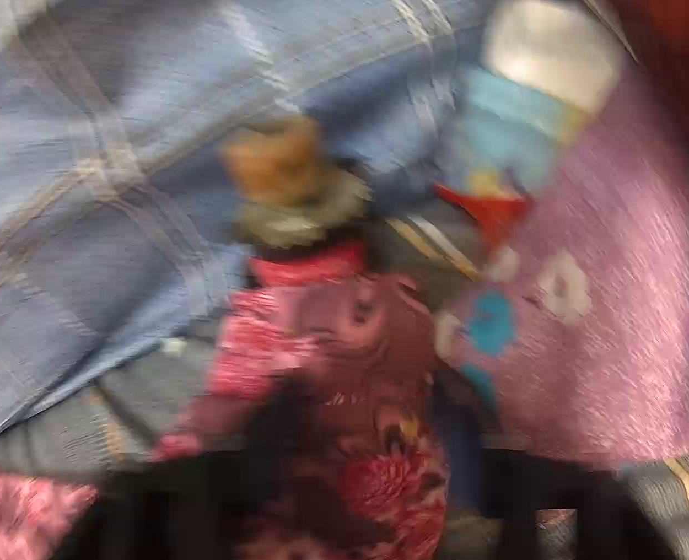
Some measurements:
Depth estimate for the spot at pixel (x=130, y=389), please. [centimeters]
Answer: 16.0
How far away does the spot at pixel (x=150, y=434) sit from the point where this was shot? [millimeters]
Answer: 143
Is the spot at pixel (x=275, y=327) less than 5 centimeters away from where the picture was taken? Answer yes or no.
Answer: no
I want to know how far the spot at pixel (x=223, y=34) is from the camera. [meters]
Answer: 0.092
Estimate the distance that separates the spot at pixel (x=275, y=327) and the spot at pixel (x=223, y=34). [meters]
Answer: 0.111
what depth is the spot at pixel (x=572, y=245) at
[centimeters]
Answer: 9.9
